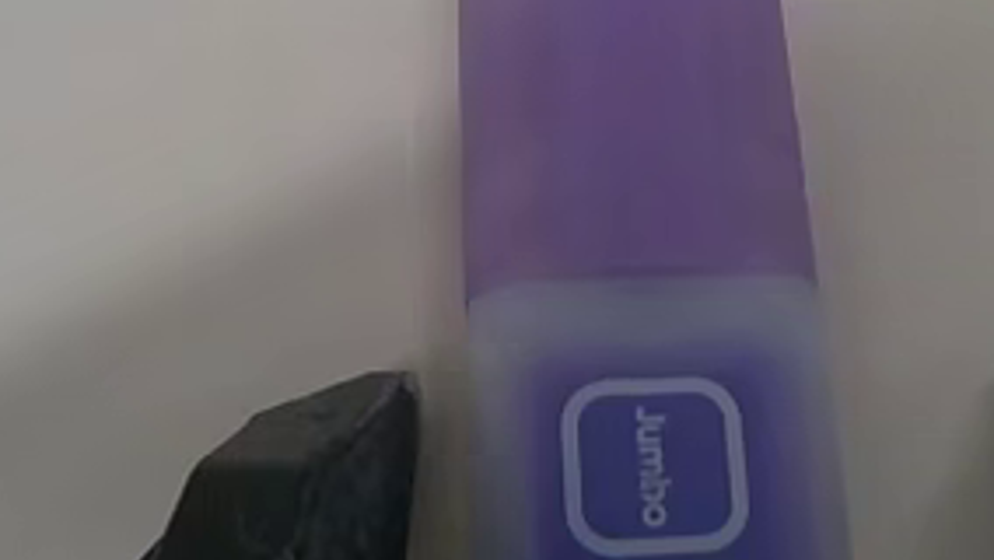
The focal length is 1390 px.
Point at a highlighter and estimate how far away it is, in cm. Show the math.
Position in the image: (649, 358)
Edges: (472, 513), (846, 501)
Apparent size = √((846 − 472)² + (513 − 501)²) = 374 px
Real size ≈ 2.5 cm
Distance from the camera = focal length × real size / apparent size = 1390 × 2.5 / 374 = 9.3 cm
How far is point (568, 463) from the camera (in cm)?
9.1
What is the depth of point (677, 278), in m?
0.098
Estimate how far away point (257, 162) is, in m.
0.117
